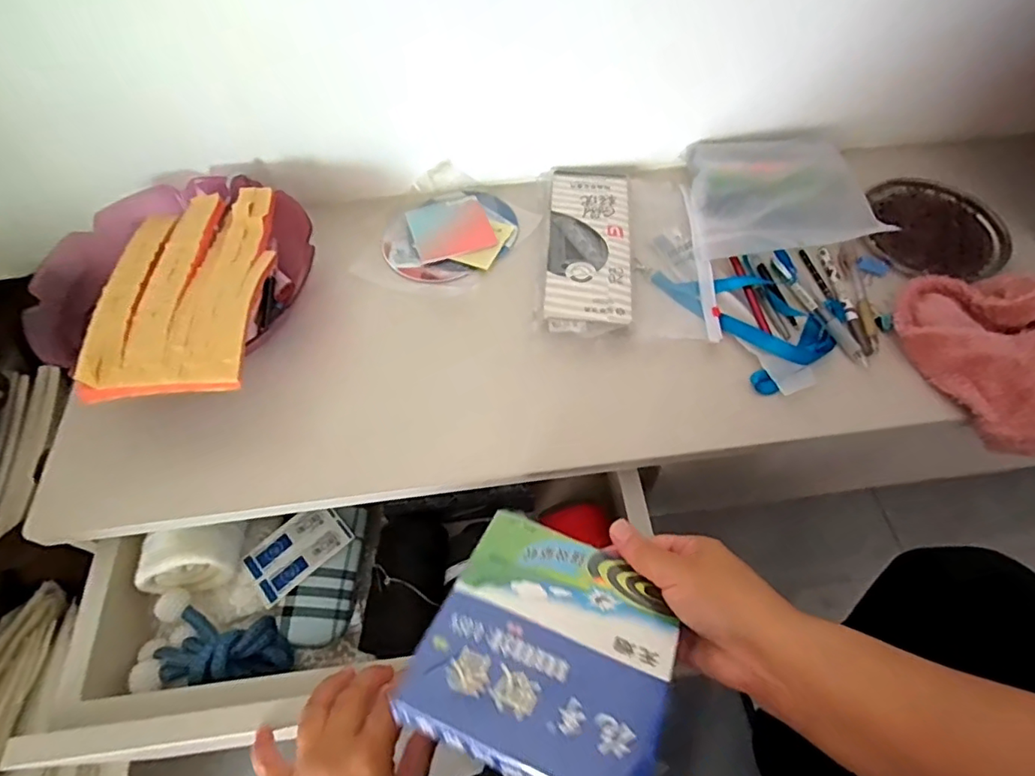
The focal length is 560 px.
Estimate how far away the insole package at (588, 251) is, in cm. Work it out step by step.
Opposite edges: (586, 173), (586, 330)
Physical span ~ 15.8 cm
Span in pixels = 330 - 173 = 157 px
Distance = focal length * physical span / span in pixels = 560 * 15.8 / 157 = 56.4 cm
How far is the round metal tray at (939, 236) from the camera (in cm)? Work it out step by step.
Opposite edges: (868, 238), (1013, 249)
Physical span ~ 15.3 cm
Span in pixels = sqrt((1013 - 868)**2 + (249 - 238)**2) = 145 px
Distance = focal length * physical span / span in pixels = 560 * 15.3 / 145 = 59.1 cm
